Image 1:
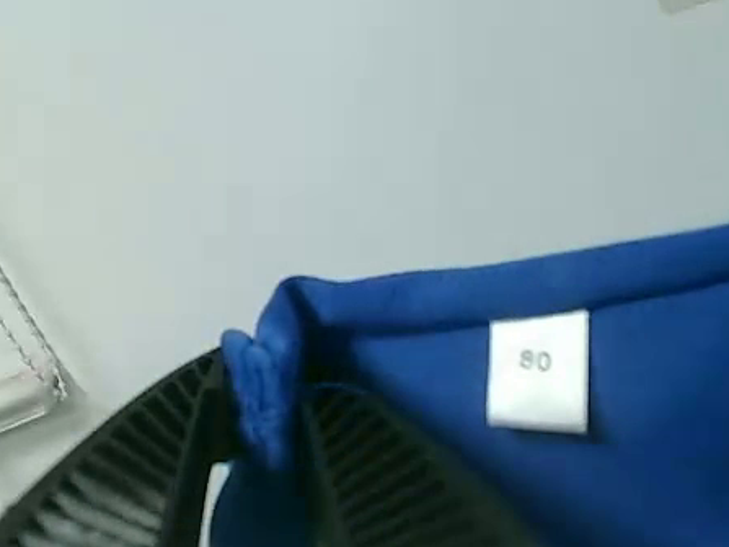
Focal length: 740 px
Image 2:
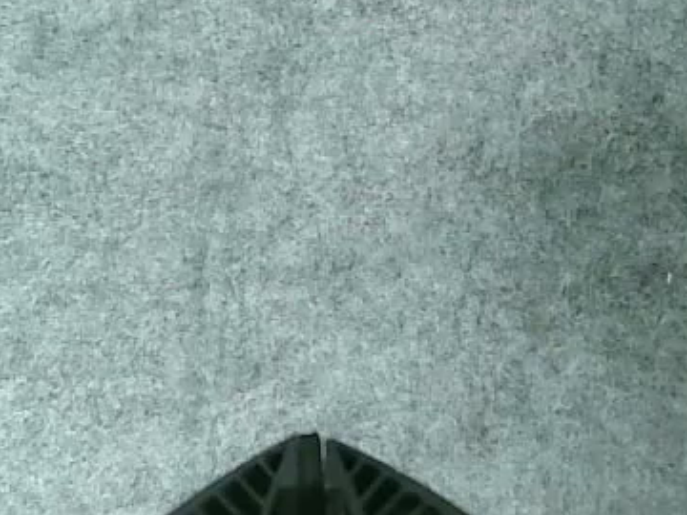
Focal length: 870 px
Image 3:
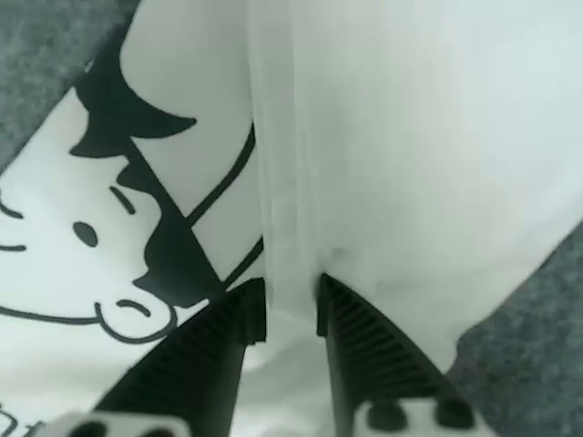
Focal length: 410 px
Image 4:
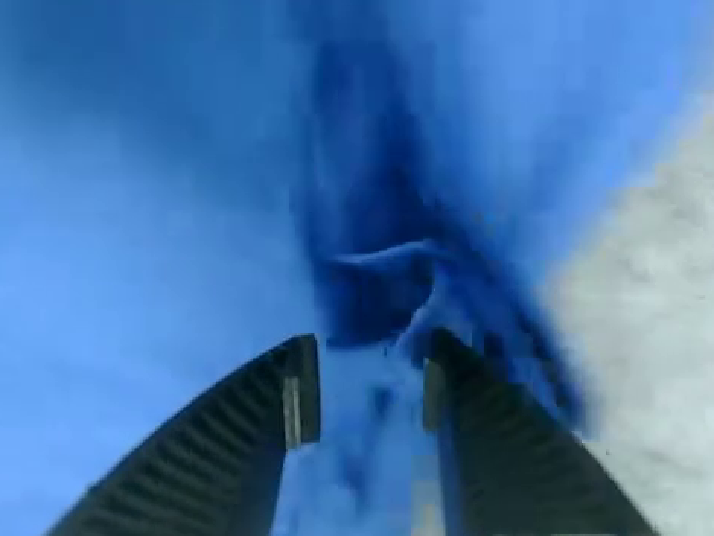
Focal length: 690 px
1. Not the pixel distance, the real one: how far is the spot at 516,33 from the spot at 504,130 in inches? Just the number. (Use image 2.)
1.0
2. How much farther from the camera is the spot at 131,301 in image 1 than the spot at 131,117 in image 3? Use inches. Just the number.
14.6
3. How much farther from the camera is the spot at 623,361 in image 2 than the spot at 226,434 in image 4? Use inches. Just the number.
5.4
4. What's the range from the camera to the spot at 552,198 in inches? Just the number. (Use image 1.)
19.6
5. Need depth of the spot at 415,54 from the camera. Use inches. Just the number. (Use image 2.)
9.3
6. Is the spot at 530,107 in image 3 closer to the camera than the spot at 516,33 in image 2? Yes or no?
Yes.
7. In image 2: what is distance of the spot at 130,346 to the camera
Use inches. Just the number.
9.7
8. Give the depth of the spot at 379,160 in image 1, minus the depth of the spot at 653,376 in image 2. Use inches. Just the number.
9.1
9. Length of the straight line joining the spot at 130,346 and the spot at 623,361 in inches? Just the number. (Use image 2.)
5.5
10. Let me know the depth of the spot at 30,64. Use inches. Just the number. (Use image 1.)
17.0
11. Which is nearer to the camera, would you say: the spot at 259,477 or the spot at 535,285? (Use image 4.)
spot at 259,477
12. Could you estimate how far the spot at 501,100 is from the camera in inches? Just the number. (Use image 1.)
18.6
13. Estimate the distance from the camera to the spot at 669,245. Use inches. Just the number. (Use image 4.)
5.3
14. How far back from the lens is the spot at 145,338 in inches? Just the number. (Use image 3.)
6.3
